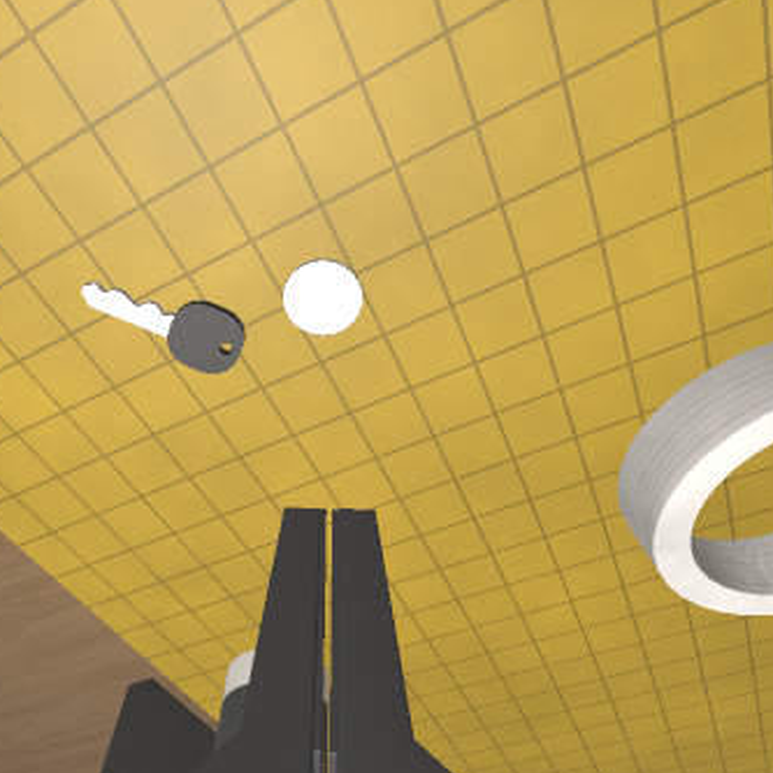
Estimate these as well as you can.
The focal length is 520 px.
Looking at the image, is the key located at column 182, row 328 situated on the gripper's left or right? The key located at column 182, row 328? left.
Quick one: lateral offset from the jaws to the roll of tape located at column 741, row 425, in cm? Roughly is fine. 11 cm right.
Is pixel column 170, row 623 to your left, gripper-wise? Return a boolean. True
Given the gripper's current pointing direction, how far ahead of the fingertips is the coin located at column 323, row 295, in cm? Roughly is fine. The coin located at column 323, row 295 is 8 cm ahead.
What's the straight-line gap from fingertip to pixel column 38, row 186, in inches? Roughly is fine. Pixel column 38, row 186 is 5 in away.
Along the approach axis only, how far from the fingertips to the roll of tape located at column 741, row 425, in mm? Roughly 60 mm.
